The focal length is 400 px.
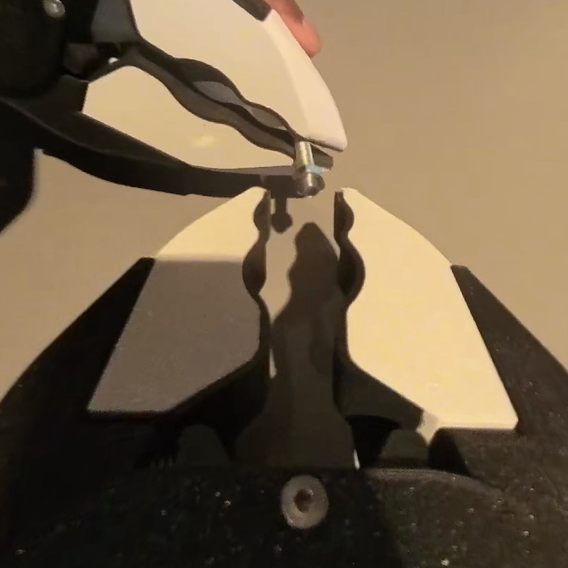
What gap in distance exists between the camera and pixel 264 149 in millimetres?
142

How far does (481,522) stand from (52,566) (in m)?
0.048

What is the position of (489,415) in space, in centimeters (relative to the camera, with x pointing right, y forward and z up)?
(3.2, 6.5, -1.9)

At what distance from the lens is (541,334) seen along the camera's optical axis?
0.592ft

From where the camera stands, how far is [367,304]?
82 mm

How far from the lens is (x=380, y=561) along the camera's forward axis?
49 millimetres

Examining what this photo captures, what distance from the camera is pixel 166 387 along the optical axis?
0.070 meters

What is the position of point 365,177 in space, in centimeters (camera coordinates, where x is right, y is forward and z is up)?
(4.2, 19.8, 5.6)

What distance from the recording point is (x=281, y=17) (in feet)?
0.395

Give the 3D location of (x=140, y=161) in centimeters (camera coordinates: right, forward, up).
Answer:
(-7.0, 19.3, 6.2)

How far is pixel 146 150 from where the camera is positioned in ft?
0.483

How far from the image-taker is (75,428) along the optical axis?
0.065 metres

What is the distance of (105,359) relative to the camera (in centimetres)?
7.4
